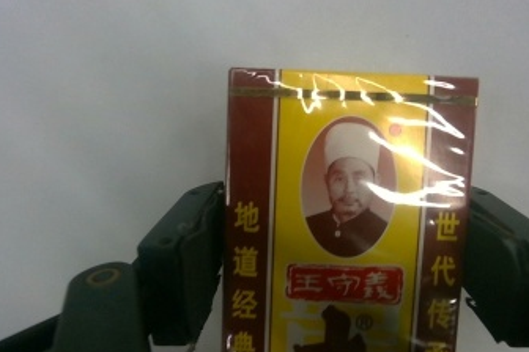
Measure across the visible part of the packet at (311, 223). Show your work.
Real size ≈ 5.1 cm
Edge pixels: (226, 220), (465, 229)
Size in pixels = √((465 − 226)² + (229 − 220)²) = 239 px
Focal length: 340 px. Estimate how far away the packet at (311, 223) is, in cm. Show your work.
Depth = focal length × real size ÷ size in pixels = 340 × 5.1 ÷ 239 = 7.3 cm
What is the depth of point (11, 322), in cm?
11.4
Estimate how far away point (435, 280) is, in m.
0.07
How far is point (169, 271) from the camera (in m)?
0.06
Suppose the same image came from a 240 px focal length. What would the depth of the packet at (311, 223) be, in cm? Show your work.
Depth = focal length × real size ÷ size in pixels = 240 × 5.1 ÷ 239 = 5.1 cm
